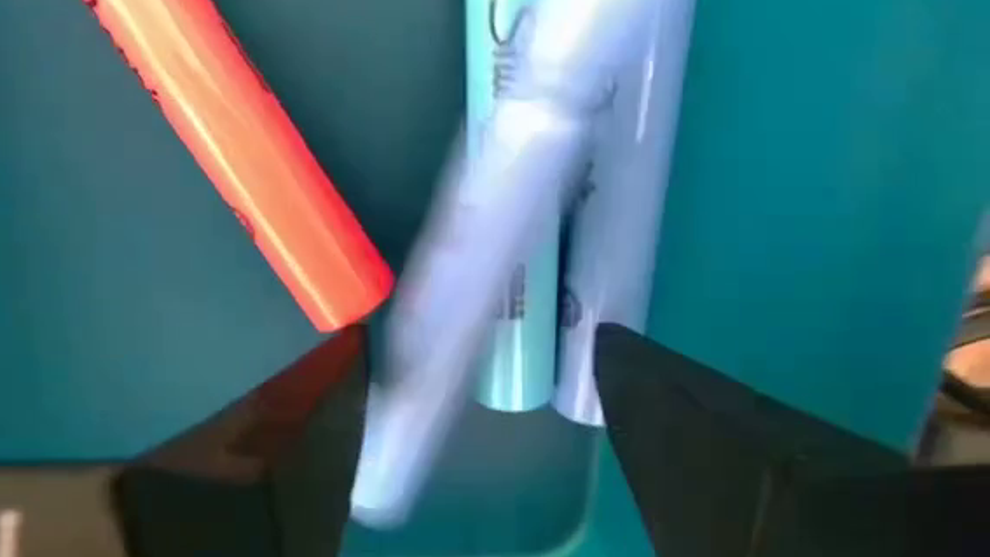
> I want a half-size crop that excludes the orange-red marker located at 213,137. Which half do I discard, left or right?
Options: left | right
left
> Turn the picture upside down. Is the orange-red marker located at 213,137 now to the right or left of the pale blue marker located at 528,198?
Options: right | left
right
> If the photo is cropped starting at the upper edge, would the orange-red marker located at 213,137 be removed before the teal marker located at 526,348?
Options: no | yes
yes
